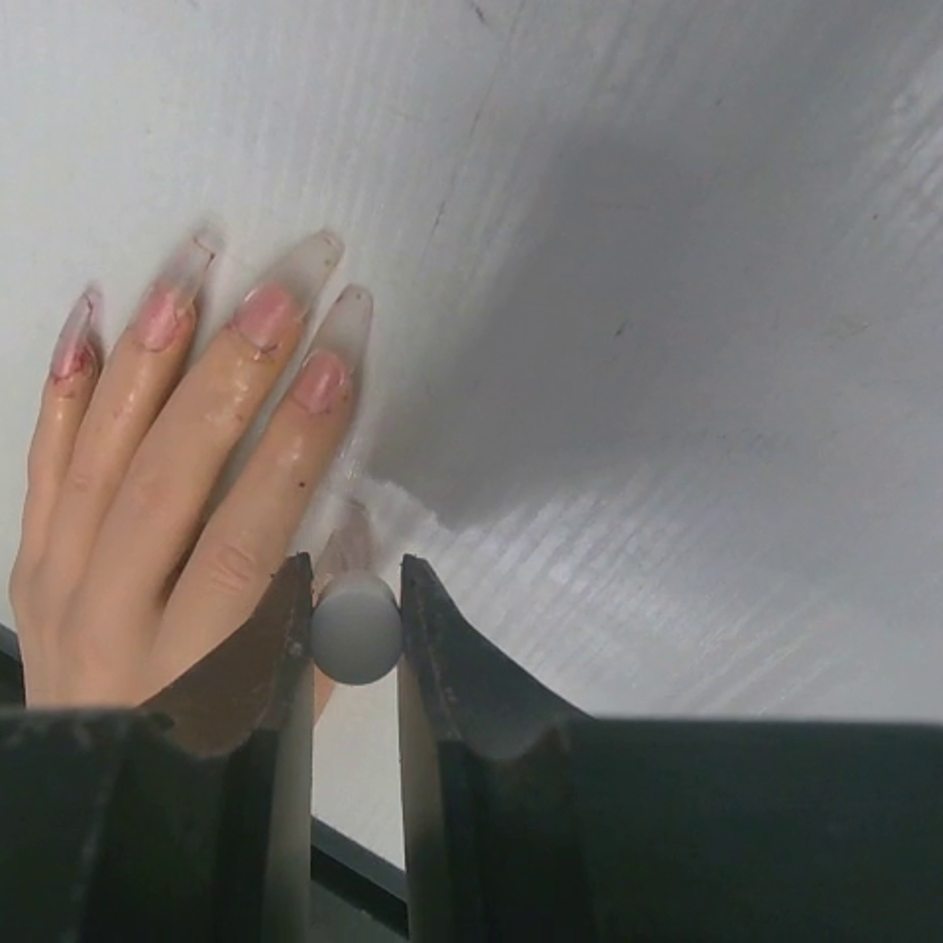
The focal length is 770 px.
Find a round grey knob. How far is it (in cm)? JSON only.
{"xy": [354, 617], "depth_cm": 12.3}
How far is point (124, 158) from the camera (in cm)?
13.8
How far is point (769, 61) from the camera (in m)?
0.093
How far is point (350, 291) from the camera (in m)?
0.133
